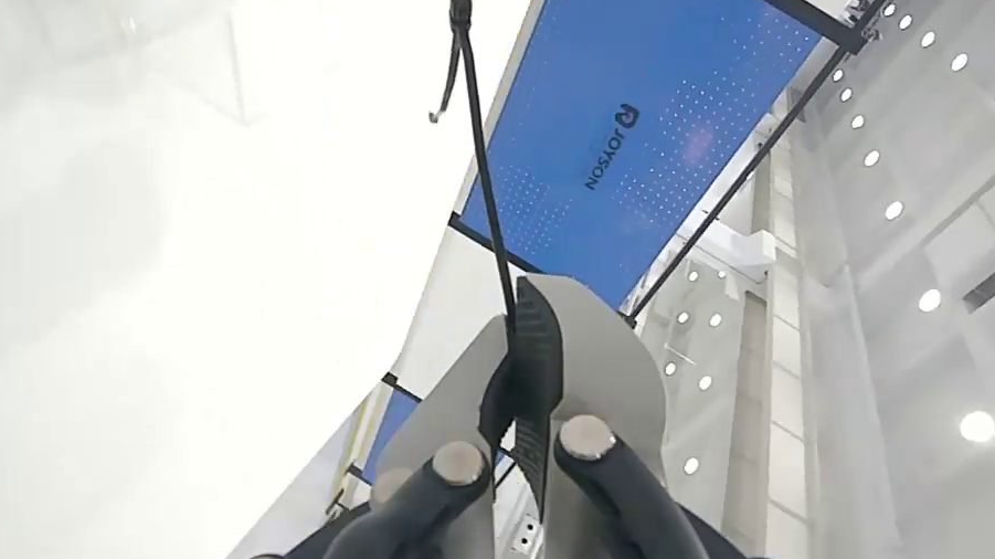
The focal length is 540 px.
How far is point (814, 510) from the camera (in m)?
4.078
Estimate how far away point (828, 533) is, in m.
3.872
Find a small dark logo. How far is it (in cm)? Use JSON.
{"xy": [627, 117], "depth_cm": 177.3}
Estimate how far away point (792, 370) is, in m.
4.750
